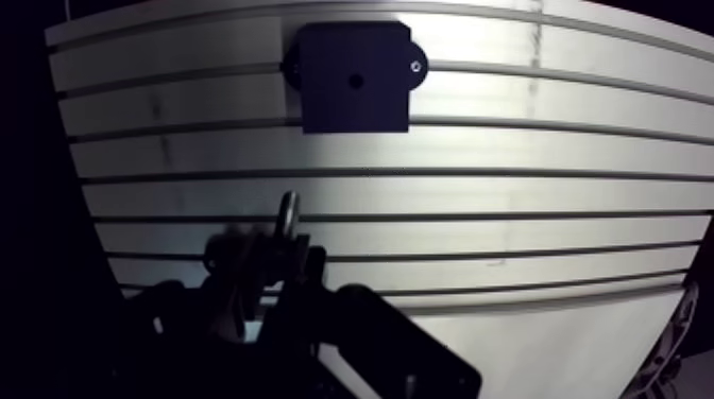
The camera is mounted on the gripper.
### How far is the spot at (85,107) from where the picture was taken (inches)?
Approximately 13.2 inches

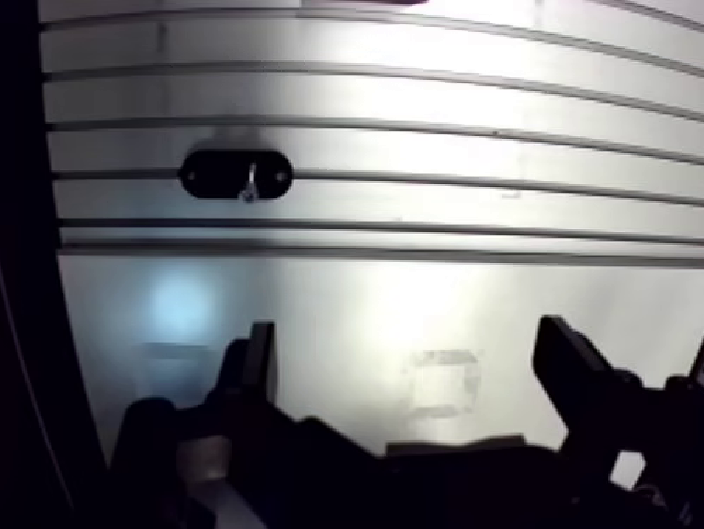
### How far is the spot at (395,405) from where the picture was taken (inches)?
Approximately 24.3 inches

